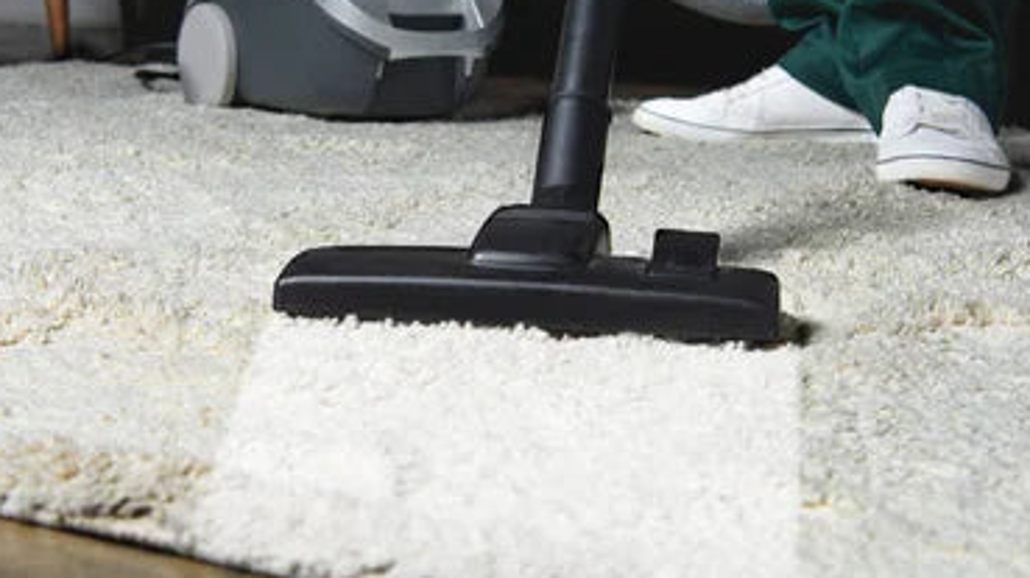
please estimate depth for the white sneaker at (755, 113)
Round it.
Approximately 2.9 m.
